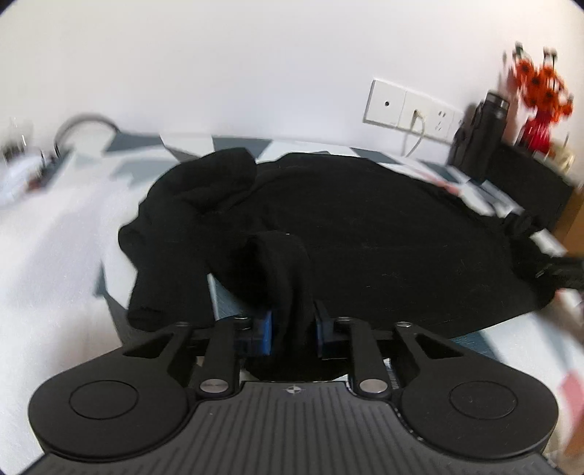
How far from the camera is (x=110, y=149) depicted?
1.037ft

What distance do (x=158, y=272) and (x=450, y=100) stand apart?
635mm

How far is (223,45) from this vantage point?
323mm

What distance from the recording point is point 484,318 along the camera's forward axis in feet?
0.574

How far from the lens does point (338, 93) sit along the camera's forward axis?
1.377 ft

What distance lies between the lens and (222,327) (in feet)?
0.274

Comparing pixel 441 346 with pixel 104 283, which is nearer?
pixel 441 346

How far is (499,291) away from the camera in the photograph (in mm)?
205

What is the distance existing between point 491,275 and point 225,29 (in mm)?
472

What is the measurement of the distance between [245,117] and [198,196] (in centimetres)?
27.3

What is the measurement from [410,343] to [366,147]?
0.488 m

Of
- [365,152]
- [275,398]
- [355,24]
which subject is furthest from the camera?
[365,152]

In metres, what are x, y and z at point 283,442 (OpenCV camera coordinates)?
(-0.002, 0.036, 0.038)

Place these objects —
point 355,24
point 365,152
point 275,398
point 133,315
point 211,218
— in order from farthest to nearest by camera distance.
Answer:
point 365,152, point 355,24, point 211,218, point 133,315, point 275,398

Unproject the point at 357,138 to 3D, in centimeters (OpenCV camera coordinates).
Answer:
(12.1, -19.6, 48.2)

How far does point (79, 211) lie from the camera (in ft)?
0.653

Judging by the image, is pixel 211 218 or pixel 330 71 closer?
pixel 211 218

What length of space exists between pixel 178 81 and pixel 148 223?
294mm

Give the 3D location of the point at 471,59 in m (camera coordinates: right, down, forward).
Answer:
(0.407, -0.415, 0.412)

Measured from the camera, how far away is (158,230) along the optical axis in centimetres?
16.9

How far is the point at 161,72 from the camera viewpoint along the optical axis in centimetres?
32.0

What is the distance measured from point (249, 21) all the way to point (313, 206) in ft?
1.037
